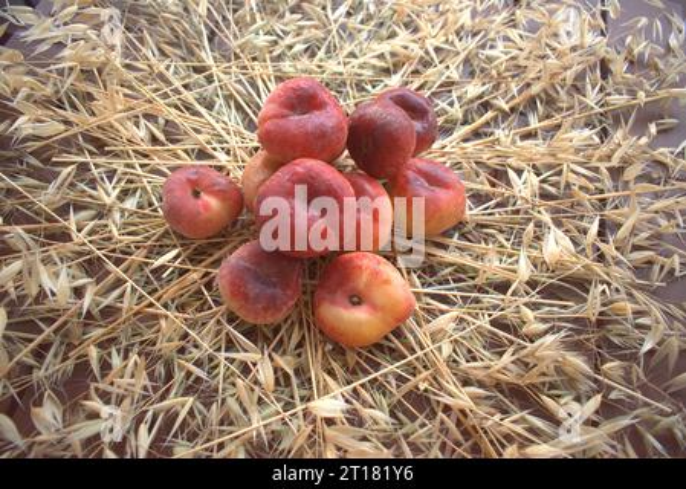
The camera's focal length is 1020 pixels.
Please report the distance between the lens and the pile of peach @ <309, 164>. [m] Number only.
0.639
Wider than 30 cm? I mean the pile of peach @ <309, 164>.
no
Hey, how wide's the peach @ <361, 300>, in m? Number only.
0.062
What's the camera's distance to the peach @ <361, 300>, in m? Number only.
0.649
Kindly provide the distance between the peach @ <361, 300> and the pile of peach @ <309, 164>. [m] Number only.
0.092
